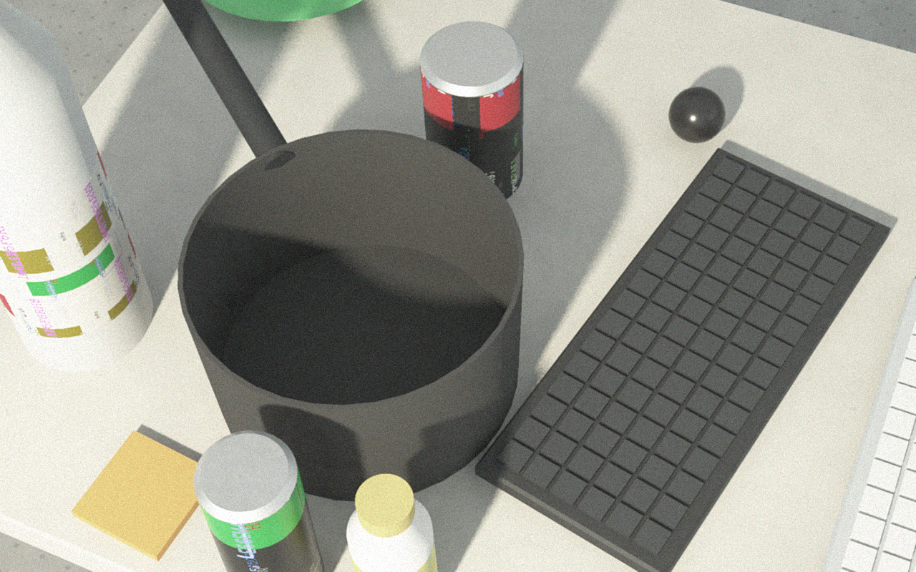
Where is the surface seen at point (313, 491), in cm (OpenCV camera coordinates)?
(-8.7, 12.4, 85.9)

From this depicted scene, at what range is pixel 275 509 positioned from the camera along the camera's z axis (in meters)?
0.715

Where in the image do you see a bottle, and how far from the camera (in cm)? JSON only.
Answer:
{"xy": [390, 528], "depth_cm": 72.4}

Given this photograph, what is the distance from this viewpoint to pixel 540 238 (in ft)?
3.185

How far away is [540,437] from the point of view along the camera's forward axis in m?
0.863

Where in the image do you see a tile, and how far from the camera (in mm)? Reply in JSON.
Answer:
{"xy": [142, 496], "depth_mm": 860}

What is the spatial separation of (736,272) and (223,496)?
384 millimetres

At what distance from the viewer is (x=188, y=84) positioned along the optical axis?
106.6cm

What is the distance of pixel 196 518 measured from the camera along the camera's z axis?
0.858m

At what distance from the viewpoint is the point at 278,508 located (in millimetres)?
716

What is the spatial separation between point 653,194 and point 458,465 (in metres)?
0.252

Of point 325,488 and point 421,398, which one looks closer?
point 421,398

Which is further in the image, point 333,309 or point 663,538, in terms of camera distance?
point 333,309

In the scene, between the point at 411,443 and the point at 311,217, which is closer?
the point at 411,443

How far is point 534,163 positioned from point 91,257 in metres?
0.325

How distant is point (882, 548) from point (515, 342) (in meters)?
0.241

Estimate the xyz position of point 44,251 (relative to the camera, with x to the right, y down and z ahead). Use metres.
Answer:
(-0.237, -0.020, 0.818)

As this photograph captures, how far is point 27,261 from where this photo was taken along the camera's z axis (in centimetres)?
82.3

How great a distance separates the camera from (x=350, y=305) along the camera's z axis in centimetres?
93.9
